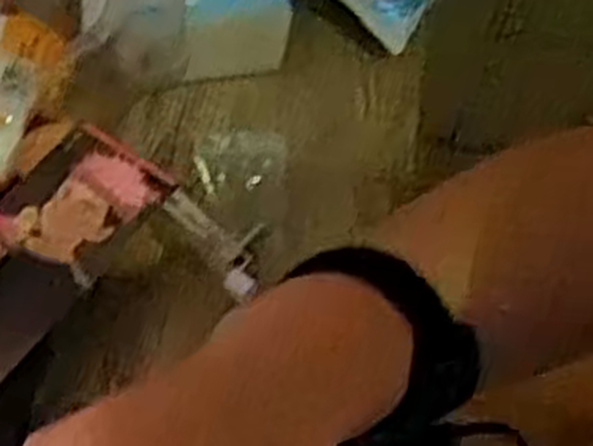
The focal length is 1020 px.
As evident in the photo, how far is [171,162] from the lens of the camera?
1.942 ft

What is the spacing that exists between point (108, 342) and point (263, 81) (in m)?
0.208

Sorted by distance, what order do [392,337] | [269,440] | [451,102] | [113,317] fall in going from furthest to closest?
[451,102], [113,317], [392,337], [269,440]

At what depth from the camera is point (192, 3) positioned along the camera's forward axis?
1.851 ft

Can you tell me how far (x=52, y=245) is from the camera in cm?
48.0

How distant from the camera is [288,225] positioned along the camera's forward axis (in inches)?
22.32

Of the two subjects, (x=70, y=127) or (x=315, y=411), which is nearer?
(x=315, y=411)

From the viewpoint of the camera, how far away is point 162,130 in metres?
0.589

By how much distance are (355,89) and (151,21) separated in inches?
5.45

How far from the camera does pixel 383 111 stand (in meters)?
0.620

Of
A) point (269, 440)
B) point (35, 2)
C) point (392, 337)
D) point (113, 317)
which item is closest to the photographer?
point (269, 440)

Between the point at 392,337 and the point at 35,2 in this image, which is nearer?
the point at 392,337

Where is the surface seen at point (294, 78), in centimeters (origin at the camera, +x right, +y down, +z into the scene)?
(-0.1, -8.6, 61.1)

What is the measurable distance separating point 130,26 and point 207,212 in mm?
108

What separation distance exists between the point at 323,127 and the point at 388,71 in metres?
0.052

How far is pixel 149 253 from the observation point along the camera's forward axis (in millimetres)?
492

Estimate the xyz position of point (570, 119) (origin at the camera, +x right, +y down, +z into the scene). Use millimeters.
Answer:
(255, -97, 970)

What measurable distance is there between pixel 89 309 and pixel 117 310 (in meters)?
0.014

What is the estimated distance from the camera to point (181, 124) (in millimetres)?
590

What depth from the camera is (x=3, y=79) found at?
522 millimetres

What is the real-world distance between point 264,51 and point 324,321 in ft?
1.034

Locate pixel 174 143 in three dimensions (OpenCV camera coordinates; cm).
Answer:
(-7.1, -4.6, 59.2)

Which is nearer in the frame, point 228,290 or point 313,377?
point 313,377
